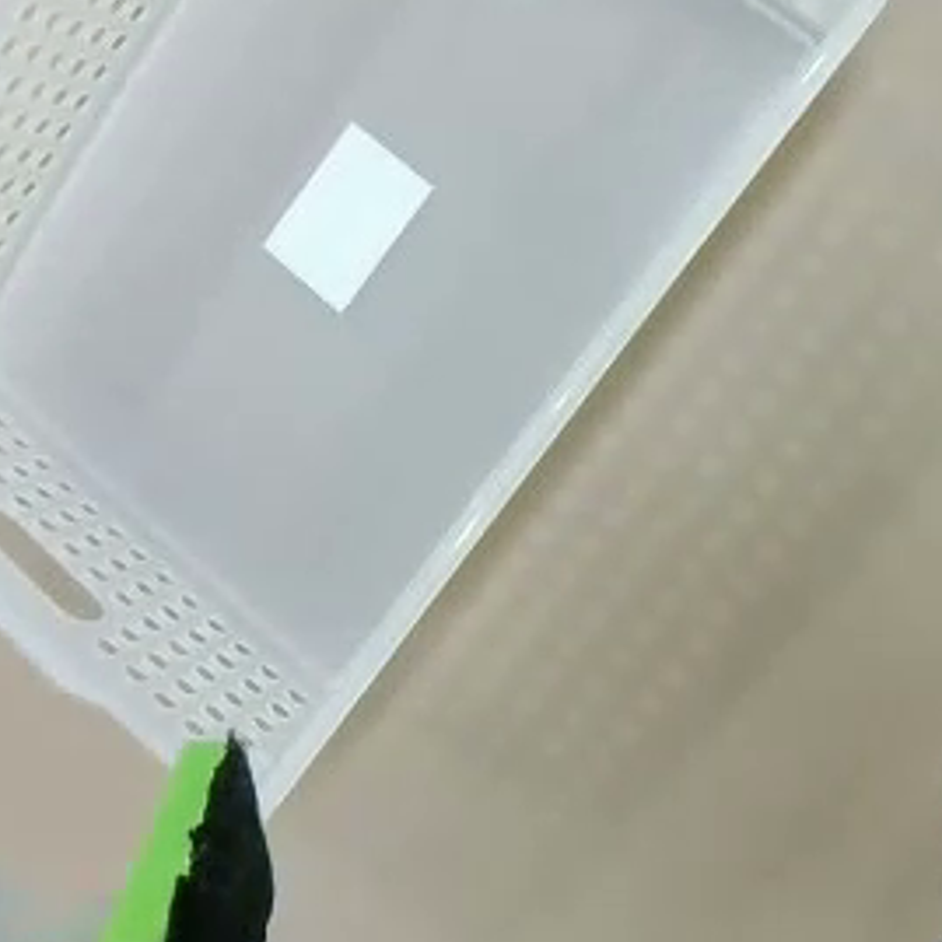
[request] Measure the straight-line distance from the shallow white plastic lattice-sided basket near (x=400, y=33) to the white label near (x=358, y=197). (Unit: centimetres)
[reply] about 5.3 cm
[request] What is the distance between the camera and the shallow white plastic lattice-sided basket near (x=400, y=33), in centimetres?
[reply] about 38.5 cm
[request] I'd like to know the width of the white label near (x=358, y=197). (Unit: centimetres)
[reply] about 4.8 cm
[request] what depth is the white label near (x=358, y=197) at
(Unit: centimetres)
[reply] about 39.2 cm
